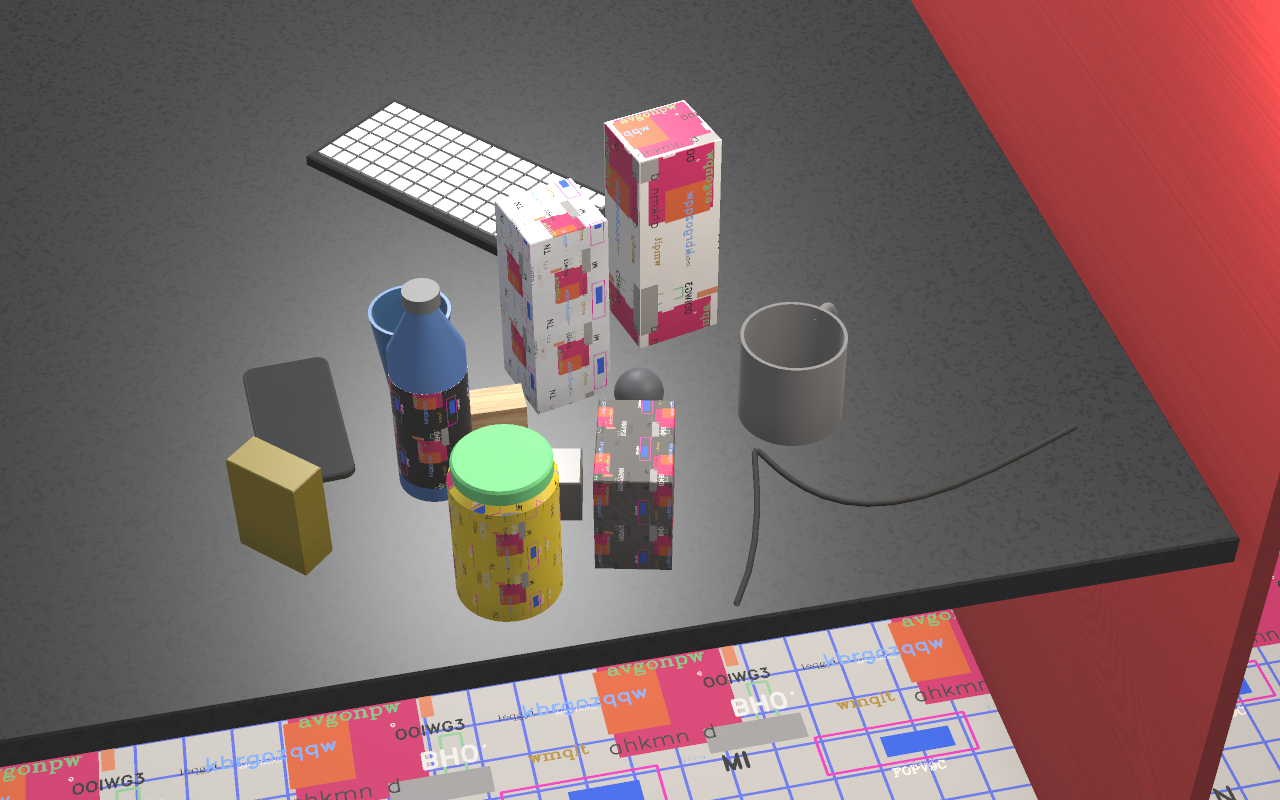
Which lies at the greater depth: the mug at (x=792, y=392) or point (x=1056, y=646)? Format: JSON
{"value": "point (x=1056, y=646)"}
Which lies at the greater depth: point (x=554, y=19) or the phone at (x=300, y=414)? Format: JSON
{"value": "point (x=554, y=19)"}
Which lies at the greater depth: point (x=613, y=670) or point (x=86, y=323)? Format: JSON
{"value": "point (x=613, y=670)"}
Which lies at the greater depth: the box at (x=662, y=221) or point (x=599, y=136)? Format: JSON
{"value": "point (x=599, y=136)"}
